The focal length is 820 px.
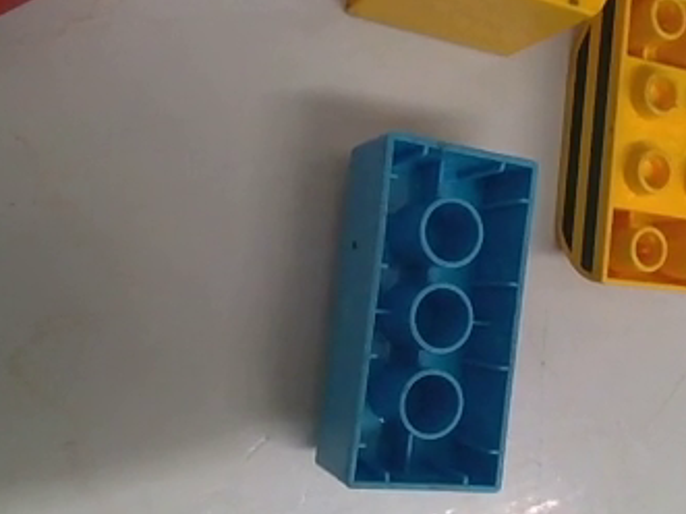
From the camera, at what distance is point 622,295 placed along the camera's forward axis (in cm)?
19.1

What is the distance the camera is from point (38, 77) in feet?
0.49

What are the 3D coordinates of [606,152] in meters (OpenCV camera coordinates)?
(0.055, -0.022, 0.170)

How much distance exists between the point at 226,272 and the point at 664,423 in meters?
0.11

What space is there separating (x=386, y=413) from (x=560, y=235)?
62 mm

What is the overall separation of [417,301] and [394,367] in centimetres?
1.4

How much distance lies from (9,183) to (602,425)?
0.451ft

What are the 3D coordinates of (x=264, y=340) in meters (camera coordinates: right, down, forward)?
(-0.015, 0.017, 0.161)

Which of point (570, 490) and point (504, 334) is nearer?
point (504, 334)

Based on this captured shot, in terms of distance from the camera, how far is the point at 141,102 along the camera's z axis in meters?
0.15

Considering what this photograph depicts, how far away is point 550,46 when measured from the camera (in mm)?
185

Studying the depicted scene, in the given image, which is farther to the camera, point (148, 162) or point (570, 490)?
point (570, 490)

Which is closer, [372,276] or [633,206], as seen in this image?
[372,276]

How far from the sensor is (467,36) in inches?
6.72

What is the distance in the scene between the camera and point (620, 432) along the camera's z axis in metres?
0.19

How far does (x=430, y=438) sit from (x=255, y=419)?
0.04 m

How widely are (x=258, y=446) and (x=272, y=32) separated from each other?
0.08 metres

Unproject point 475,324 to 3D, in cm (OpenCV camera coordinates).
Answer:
(2.6, 1.3, 15.8)

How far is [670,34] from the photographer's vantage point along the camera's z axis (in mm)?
170

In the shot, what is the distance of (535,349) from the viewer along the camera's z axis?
0.18 m

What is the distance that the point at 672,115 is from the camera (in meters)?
0.17
